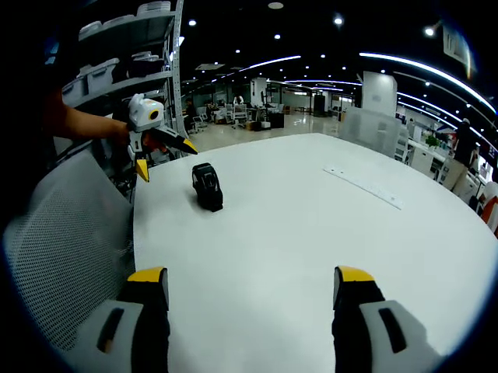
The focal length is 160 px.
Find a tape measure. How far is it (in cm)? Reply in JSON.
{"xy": [208, 186], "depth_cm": 33.6}
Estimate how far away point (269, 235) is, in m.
0.284
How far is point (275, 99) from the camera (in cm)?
535.3
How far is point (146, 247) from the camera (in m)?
0.248
